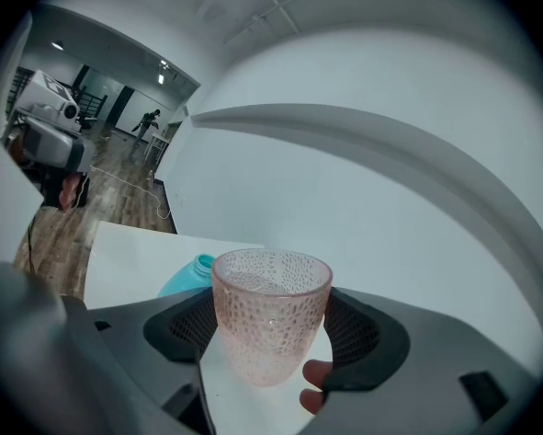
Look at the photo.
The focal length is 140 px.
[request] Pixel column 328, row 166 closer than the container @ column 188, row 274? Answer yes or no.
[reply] no
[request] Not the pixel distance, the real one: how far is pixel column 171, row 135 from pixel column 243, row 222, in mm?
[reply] ~4948 mm
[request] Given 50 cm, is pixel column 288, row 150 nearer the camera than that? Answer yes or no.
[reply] no
